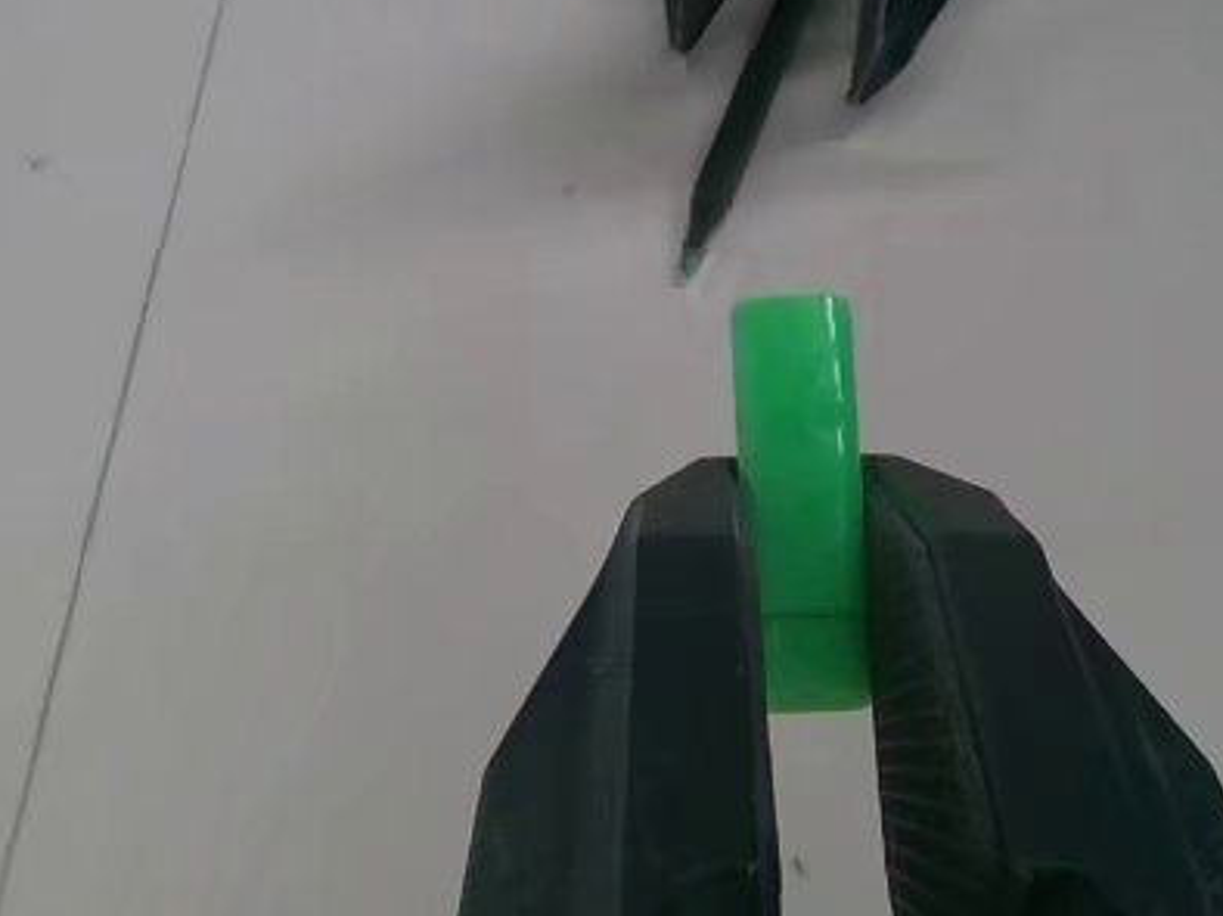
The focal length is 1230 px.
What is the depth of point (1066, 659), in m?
0.069
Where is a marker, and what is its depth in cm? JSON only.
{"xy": [771, 54], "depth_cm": 31.6}
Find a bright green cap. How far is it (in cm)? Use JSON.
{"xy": [793, 336], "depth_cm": 9.7}
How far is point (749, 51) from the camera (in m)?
0.323
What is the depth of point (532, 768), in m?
0.067
